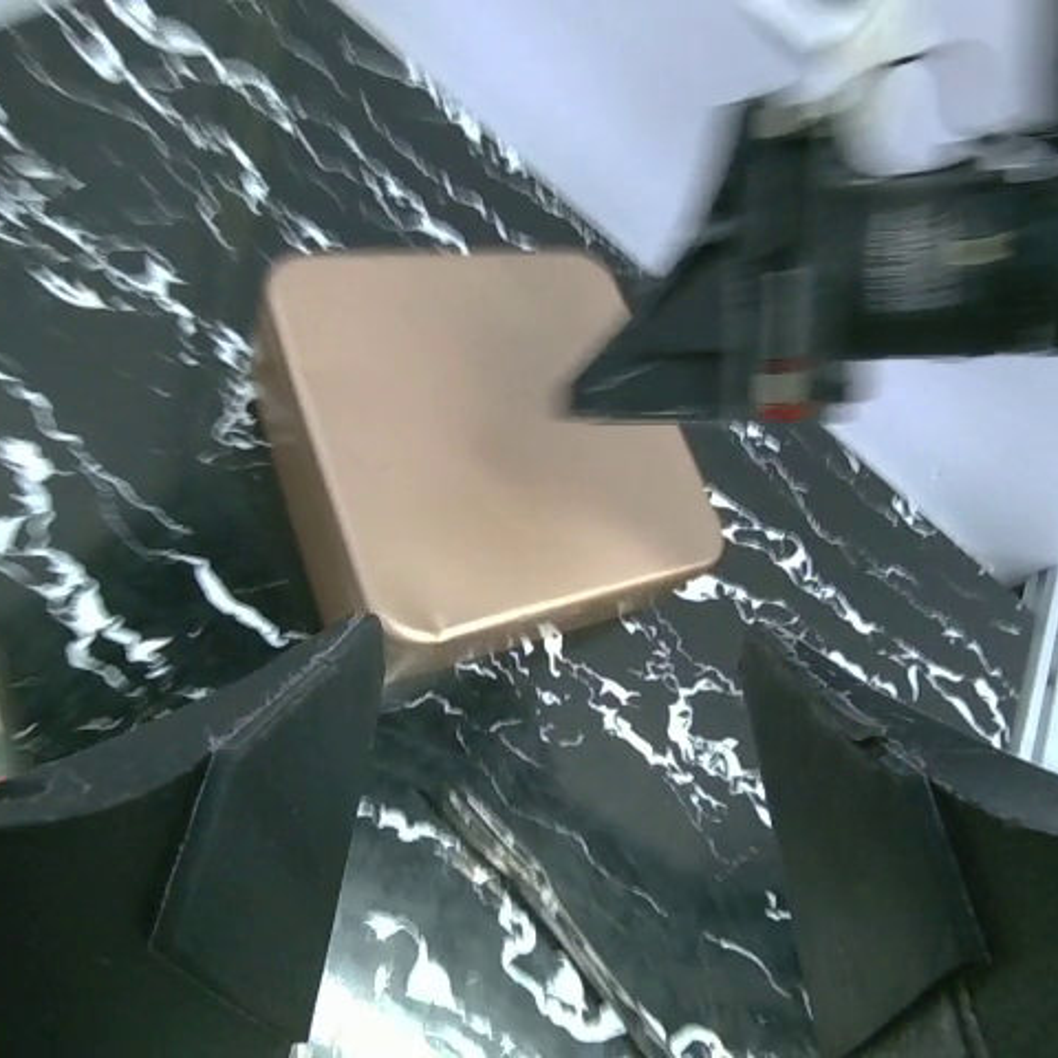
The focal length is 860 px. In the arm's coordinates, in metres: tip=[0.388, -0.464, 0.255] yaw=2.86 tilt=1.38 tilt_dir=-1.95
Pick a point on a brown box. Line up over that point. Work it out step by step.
Brown box: pixel (466, 516)
Spot straight below the gripper: (295, 841)
Error right in the picture ≈ 0.038 m
Error up in the picture ≈ 0.124 m
Picture right, in the arm's axes = (cos(yaw), sin(yaw)) = (cos(2.86), sin(2.86)) = (-0.961, 0.278)
Picture up, in the arm's axes = (-sin(yaw), cos(yaw)) = (-0.278, -0.961)
Move = error right · picture right + error up · picture up = 0.038 · (-0.961, 0.278) + 0.124 · (-0.278, -0.961) = (-0.071, -0.109) m
Goal = tip + move = (0.388, -0.464) + (-0.071, -0.109) = (0.317, -0.573) m
Length of the move = √((-0.071)² + (-0.109)²) = 0.130 m
Lined up already (within 0.02 m)? 0.130 ≥ 0.02, so no
